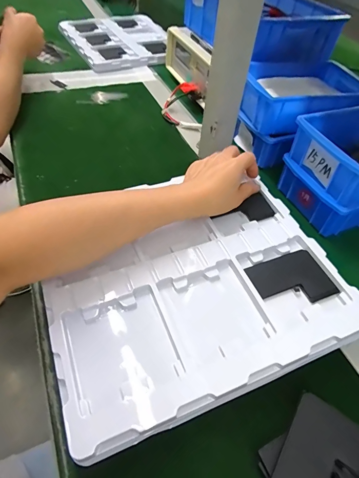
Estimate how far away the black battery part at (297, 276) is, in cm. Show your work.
Endpoints: (244, 269), (339, 292)
Actual size ≈ 11.2 cm
Size in the image = sqrt((339 - 244)^2 + (292 - 269)^2) = 98 px
Focal length ≈ 310 px
Depth = focal length * actual size / size in the image = 310 * 11.2 / 98 = 35.4 cm
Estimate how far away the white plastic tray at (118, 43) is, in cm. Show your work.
Endpoints: (66, 40), (165, 32)
Actual size ≈ 27.8 cm
Size in the image = sqrt((165 - 66)^2 + (40 - 32)^2) = 99 px
Depth = focal length * actual size / size in the image = 310 * 27.8 / 99 = 87.1 cm
